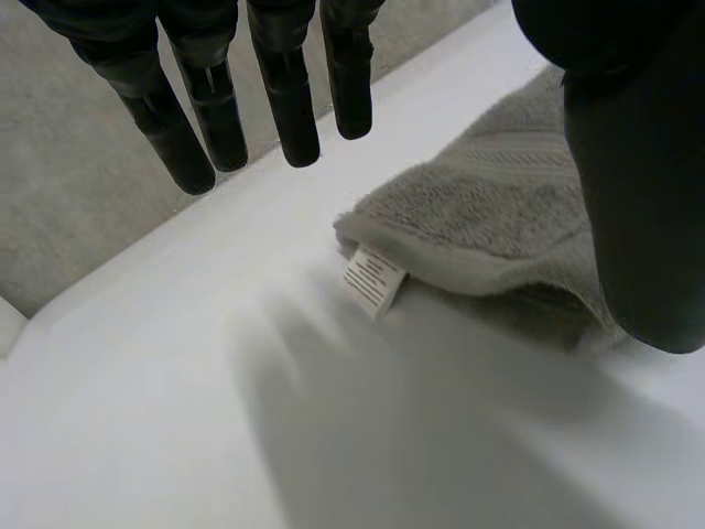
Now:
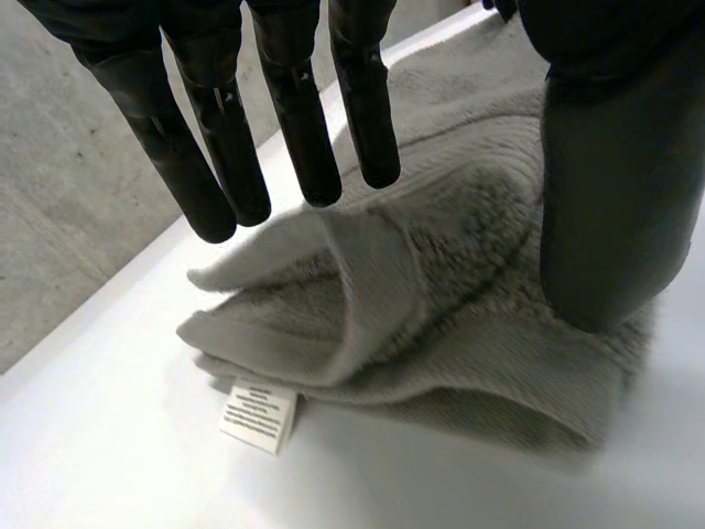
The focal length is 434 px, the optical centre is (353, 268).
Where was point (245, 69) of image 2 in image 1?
out of view
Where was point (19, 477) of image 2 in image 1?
[317, 203]
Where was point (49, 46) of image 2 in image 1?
out of view
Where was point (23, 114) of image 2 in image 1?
out of view
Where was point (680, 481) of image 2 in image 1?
out of view
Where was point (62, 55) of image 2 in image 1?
out of view
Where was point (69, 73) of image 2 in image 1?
out of view
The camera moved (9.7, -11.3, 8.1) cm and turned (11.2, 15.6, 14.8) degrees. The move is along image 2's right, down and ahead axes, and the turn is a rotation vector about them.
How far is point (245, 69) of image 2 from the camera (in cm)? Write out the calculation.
Same point in image 1: out of view, so can't triangulate
Estimated depth ≈ 76.8 cm
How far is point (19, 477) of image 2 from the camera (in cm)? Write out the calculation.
Same point in image 1: (317, 203)
Lens distortion: small
With the camera's turn undone = (317, 203) rotated by (-11.2, -15.6, -14.8) degrees = (188, 314)
Parallax in x = 188 − 19 = 169 px
Pixels from centre = 188 − 353 = -165 px
Depth = (focal length × move right − pixels from centre × move ahead) ÷ parallax = (434 × 9.7 − (-165) × 8.1) ÷ 169 = (4209.8 − (-1336.5)) ÷ 169 = 5546.3 ÷ 169 = 32.8 cm
